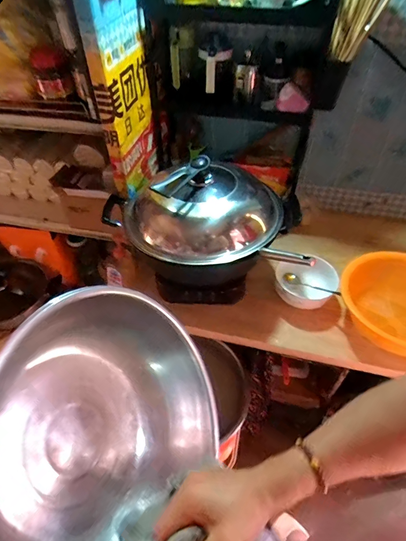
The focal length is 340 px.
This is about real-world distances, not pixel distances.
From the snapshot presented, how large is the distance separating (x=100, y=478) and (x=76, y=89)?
2.681 ft

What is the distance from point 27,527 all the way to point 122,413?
0.14 m

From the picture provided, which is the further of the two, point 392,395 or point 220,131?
point 220,131

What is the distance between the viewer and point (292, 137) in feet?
3.24

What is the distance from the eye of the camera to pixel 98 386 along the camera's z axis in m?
0.42

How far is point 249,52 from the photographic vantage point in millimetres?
885

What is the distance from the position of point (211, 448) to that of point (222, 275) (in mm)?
510

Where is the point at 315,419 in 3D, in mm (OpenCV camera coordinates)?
(432, 574, 1325)

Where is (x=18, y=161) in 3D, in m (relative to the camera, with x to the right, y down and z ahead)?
(-0.601, -0.355, 1.098)

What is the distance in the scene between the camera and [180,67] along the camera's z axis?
0.96 metres

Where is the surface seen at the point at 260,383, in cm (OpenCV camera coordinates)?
(20.4, 39.9, 121.4)

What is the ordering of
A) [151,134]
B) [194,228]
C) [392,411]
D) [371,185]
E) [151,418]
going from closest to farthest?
[392,411] → [151,418] → [194,228] → [151,134] → [371,185]

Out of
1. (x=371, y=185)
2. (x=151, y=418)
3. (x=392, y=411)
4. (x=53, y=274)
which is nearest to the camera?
(x=392, y=411)

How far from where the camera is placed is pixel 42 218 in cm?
111.2

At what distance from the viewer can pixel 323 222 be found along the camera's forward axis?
47.35 inches

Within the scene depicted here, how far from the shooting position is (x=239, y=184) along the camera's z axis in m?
0.81

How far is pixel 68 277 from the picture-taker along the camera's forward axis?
1301 mm

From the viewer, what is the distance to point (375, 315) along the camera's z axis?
34.45 inches

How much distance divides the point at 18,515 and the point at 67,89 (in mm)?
856

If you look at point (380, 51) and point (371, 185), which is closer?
point (380, 51)

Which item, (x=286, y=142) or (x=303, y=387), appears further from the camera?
(x=303, y=387)

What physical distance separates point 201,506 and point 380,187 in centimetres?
107.8

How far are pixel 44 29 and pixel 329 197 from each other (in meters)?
0.95
